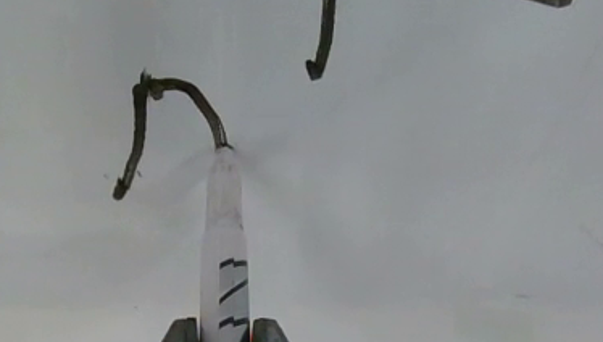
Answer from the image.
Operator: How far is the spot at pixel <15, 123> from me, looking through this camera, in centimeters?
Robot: About 16.5 cm.
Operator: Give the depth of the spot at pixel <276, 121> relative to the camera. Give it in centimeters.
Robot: 17.1 cm.
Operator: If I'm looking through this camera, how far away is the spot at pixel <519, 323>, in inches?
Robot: Maybe 9.8 in.
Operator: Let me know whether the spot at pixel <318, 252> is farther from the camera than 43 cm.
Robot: no
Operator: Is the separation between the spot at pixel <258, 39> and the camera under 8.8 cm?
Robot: no
